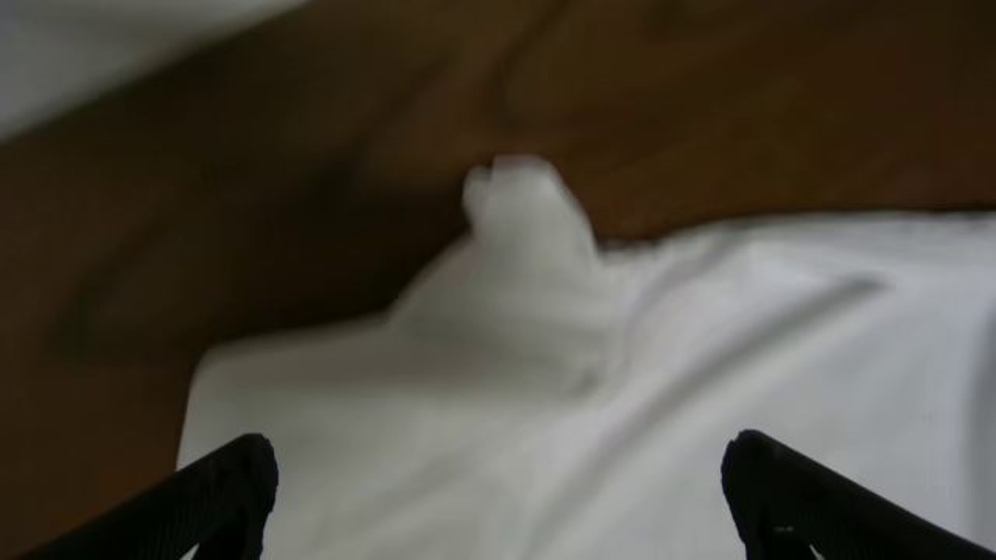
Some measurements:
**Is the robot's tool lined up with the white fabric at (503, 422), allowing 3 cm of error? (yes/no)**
No

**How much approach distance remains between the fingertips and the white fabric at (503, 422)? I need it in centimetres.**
9.0

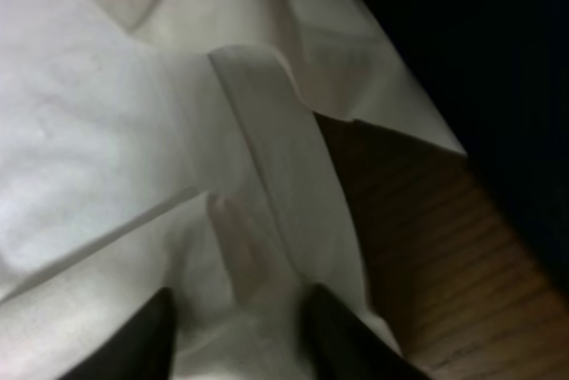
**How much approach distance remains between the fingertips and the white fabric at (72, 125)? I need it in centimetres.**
4.2

